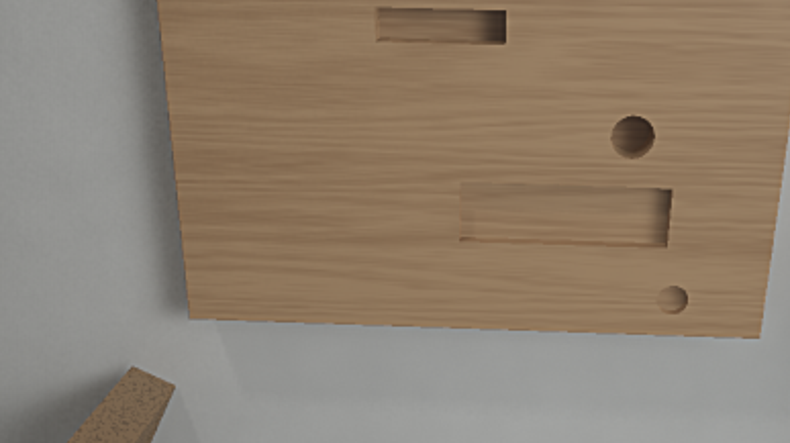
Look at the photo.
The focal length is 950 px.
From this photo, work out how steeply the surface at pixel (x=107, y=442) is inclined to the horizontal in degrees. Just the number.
90
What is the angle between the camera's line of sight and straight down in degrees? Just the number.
20
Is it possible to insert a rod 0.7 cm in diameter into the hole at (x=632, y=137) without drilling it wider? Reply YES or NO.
YES
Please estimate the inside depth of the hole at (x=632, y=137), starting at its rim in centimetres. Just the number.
1.1
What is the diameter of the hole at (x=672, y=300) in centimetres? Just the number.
1.0
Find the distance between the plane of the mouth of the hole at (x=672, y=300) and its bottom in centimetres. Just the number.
0.3
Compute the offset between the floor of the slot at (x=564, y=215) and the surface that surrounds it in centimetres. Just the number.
0.5
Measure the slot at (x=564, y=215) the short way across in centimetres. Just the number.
1.9
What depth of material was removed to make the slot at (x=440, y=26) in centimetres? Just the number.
0.9
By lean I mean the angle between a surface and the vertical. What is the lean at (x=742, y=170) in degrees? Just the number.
90
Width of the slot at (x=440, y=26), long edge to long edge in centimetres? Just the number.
1.0
